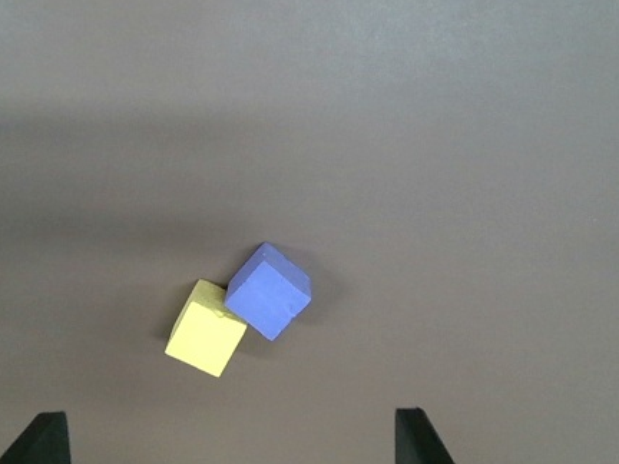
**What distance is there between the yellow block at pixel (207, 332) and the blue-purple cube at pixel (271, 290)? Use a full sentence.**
The straight-line distance between the yellow block at pixel (207, 332) and the blue-purple cube at pixel (271, 290) is 7.6 cm.

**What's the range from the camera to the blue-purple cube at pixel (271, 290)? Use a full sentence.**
The z-distance from the camera to the blue-purple cube at pixel (271, 290) is 51.2 cm.

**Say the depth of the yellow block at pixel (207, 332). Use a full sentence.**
Looking through the camera, the yellow block at pixel (207, 332) is about 52.7 cm away.

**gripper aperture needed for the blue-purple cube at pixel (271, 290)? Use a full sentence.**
In reality, the blue-purple cube at pixel (271, 290) is 6.9 cm wide.

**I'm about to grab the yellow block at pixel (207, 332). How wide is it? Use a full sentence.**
The yellow block at pixel (207, 332) measures 6.0 cm across.

